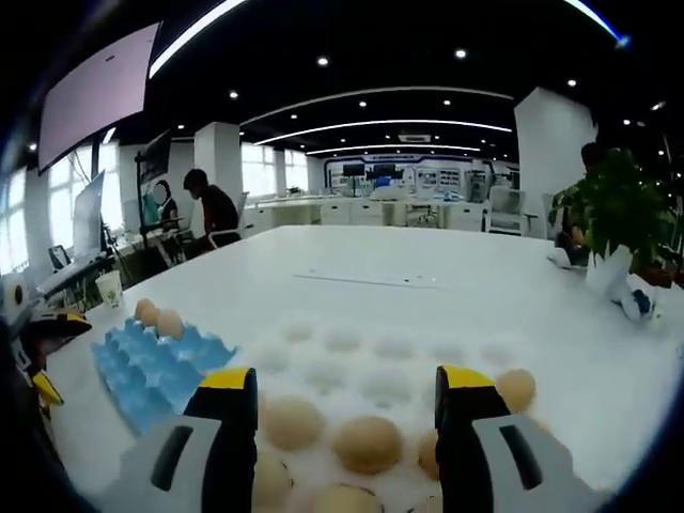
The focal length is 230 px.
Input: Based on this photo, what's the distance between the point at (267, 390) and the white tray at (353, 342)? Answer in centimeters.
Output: 9.8 cm
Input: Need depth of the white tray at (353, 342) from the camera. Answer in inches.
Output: 8.6 in
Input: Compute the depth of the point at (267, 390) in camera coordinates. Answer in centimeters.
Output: 15.3 cm
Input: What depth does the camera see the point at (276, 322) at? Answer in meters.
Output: 0.253 m
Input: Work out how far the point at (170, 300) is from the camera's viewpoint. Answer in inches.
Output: 14.5 in
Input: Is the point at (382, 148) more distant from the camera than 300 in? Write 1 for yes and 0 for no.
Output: 0
